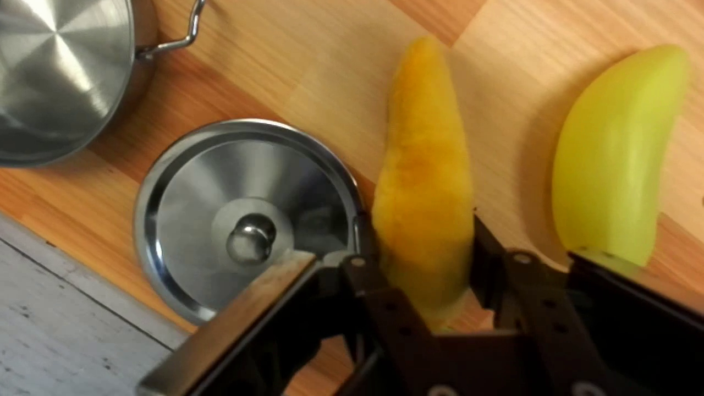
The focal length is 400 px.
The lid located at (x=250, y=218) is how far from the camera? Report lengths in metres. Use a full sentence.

The lid located at (x=250, y=218) sits 0.173 metres from the camera.

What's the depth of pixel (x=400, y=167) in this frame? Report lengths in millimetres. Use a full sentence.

From the lens, pixel (x=400, y=167) is about 141 millimetres away.

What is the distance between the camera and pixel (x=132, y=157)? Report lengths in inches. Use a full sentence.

The range from the camera to pixel (x=132, y=157) is 6.9 inches.

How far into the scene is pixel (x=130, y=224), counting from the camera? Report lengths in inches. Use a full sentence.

Pixel (x=130, y=224) has a depth from the camera of 7.2 inches.

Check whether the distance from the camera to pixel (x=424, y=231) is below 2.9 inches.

no

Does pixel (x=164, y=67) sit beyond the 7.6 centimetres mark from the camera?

yes

